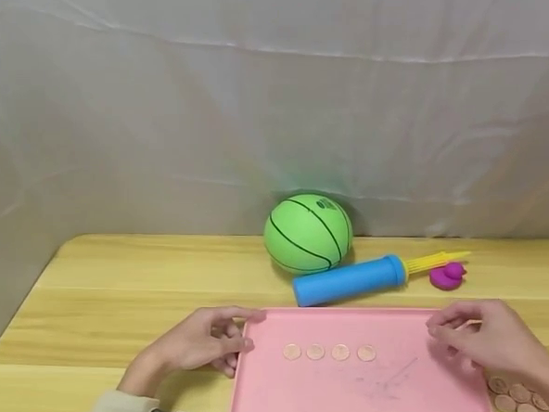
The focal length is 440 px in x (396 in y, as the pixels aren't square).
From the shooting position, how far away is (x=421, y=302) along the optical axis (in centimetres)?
63.2

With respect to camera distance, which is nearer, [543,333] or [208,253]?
[543,333]

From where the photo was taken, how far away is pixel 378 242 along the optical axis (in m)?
0.747

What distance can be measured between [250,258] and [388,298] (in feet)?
0.767

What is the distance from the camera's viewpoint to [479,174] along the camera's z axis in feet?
1.928

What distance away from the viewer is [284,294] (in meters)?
0.661

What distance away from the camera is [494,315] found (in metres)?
0.464

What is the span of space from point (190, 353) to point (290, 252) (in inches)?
7.91

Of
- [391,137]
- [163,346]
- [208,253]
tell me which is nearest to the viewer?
[163,346]

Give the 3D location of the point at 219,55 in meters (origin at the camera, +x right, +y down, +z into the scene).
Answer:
(-0.060, -0.184, 0.516)

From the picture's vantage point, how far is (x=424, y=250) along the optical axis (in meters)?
0.704

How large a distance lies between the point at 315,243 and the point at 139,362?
276 millimetres

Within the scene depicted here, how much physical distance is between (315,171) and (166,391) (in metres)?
0.386

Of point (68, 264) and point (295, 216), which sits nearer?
point (295, 216)

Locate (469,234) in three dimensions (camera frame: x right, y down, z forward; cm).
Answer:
(32.9, 5.2, 71.8)

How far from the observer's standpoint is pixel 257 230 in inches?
30.12

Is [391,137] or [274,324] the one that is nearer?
[391,137]

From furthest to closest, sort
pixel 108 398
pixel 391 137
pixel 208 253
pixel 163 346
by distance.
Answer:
pixel 208 253
pixel 391 137
pixel 163 346
pixel 108 398

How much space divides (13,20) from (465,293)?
2.226ft

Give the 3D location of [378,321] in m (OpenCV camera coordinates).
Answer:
(0.149, 0.182, 0.610)

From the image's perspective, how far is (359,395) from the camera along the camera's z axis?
52.6 centimetres

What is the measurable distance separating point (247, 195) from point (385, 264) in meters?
0.245

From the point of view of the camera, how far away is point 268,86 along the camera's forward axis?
1.762ft
